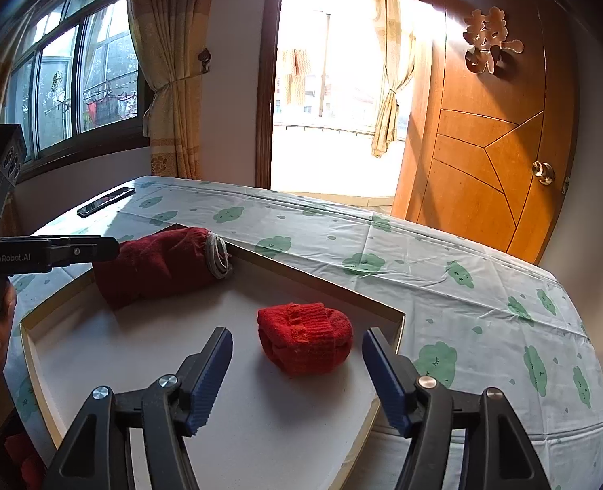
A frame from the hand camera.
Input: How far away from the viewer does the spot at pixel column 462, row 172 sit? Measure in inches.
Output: ~30.4 inches
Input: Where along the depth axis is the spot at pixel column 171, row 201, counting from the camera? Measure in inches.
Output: ~17.7 inches
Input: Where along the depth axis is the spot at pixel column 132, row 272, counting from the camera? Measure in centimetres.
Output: ~19.3 centimetres
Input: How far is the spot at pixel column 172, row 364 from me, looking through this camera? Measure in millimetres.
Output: ~157 millimetres
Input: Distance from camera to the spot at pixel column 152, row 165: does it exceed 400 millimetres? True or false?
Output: True
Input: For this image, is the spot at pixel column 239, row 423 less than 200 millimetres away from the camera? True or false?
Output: True
